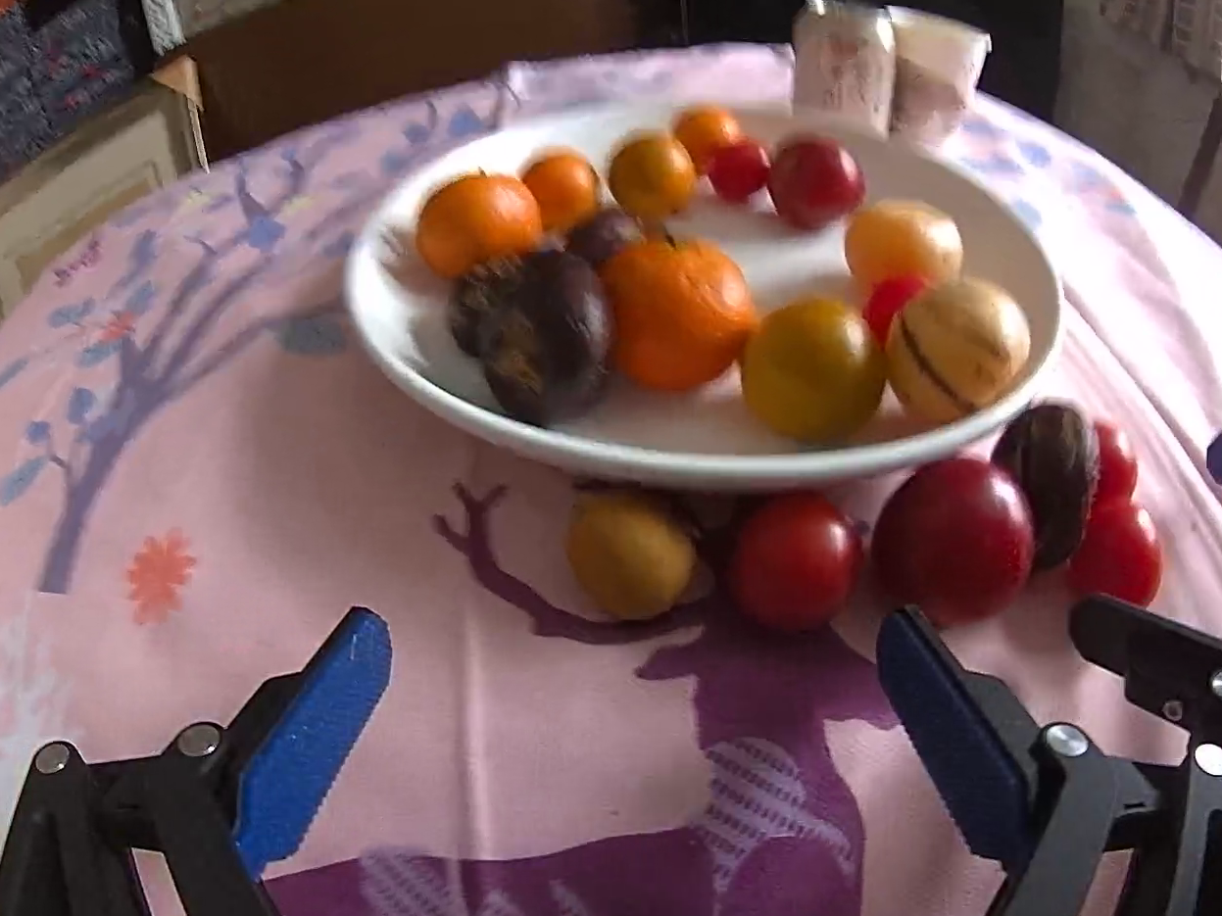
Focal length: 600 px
the yellow fruit at (629, 551) width ... 1.1 inches.
measured distance the yellow fruit at (629, 551) to the striped pale melon at (955, 347) ... 3.4 inches.
measured depth of the yellow fruit at (629, 551) ... 4.8 inches.
